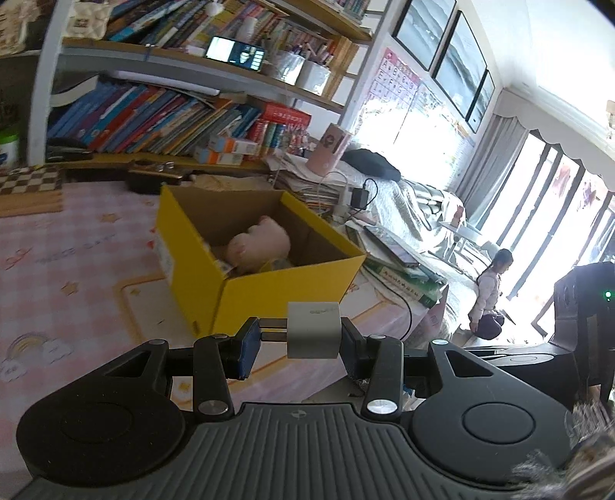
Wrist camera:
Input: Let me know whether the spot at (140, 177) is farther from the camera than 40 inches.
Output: No.
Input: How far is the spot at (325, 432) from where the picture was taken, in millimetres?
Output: 53 millimetres.
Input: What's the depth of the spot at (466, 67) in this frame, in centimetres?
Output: 172.7 centimetres.
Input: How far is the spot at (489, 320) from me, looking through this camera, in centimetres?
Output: 200.3 centimetres.
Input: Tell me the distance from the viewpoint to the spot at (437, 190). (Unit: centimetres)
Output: 232.8 centimetres.
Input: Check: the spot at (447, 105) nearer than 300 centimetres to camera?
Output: Yes.
